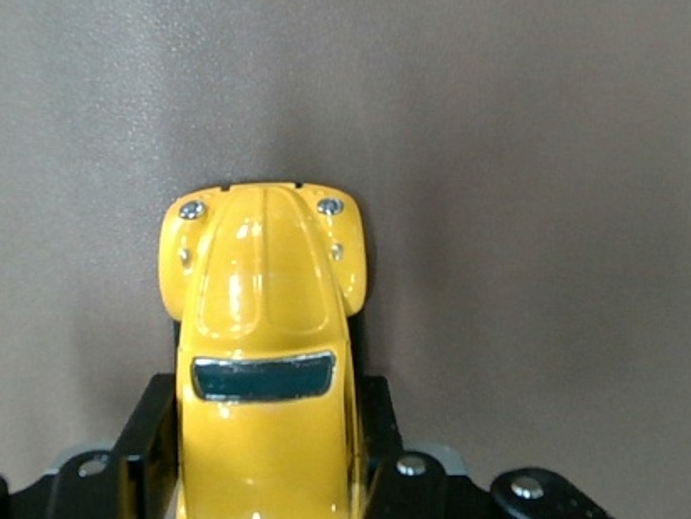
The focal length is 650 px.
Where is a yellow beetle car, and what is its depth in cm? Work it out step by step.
Location: (260, 261)
Edge pixels: (176, 371), (353, 371)
Span in pixels = 353 - 176 = 177 px
Actual span ≈ 3.7 cm
Depth = focal length × actual span / span in pixels = 650 × 3.7 / 177 = 13.6 cm
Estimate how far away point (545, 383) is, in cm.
16.3
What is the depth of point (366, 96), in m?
0.159
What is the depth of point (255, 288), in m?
0.135
